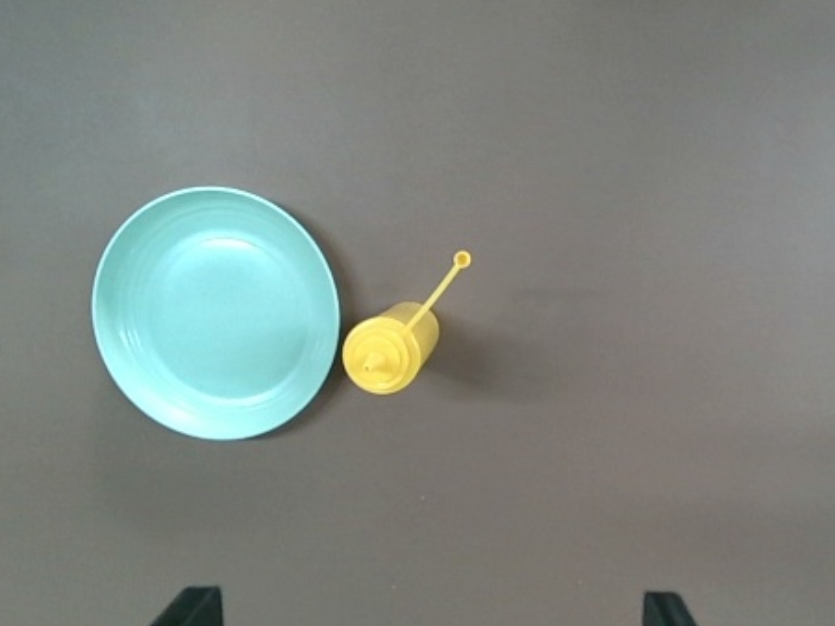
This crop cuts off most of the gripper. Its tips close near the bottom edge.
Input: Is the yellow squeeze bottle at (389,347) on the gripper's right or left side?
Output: left
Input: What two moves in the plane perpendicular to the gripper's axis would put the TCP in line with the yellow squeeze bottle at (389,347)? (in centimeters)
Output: left 4.4 centimeters, up 2.8 centimeters
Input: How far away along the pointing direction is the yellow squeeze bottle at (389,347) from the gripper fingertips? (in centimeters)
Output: 27.0 centimeters
